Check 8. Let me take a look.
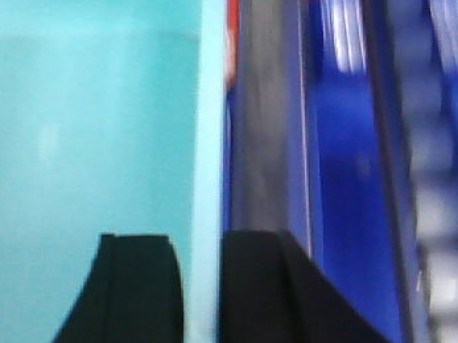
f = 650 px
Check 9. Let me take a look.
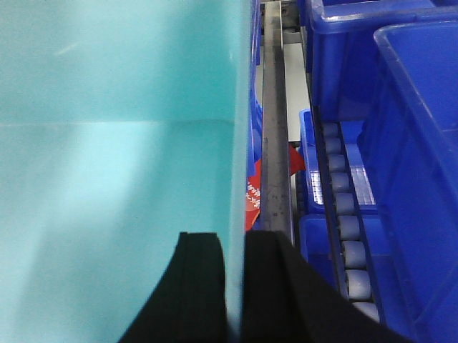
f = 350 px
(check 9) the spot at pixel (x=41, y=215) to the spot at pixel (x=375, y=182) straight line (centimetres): 37.7
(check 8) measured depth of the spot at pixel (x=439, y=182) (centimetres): 36.3
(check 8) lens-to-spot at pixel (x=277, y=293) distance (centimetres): 9.7
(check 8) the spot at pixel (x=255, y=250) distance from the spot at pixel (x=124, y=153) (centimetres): 12.5
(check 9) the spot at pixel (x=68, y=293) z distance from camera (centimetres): 18.4
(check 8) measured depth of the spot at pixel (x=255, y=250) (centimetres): 10.9
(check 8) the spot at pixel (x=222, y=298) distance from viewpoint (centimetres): 9.5
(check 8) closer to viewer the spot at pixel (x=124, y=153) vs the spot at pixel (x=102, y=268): spot at pixel (x=102, y=268)
